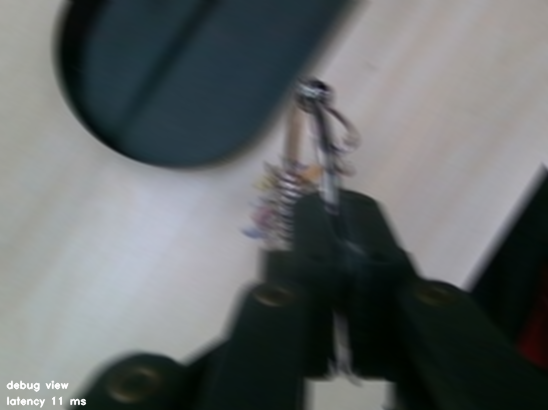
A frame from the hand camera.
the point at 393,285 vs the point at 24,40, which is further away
the point at 24,40
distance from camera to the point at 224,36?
314 mm
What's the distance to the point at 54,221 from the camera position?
311 mm
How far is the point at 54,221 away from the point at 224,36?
180 mm
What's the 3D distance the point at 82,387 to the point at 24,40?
250 mm
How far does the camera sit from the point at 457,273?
312 mm
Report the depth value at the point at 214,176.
312 mm
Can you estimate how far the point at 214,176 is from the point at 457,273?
191 mm
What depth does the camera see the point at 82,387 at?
310 mm
